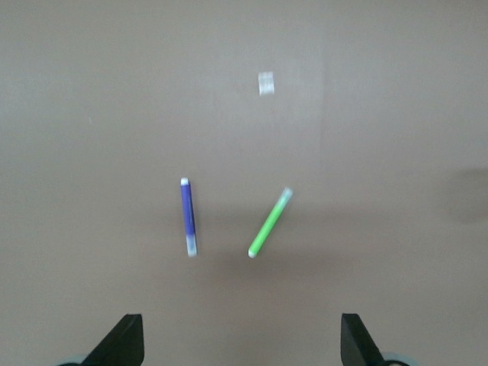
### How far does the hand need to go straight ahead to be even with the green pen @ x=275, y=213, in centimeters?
40.8 cm.

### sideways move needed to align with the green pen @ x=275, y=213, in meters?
Right 0.029 m.

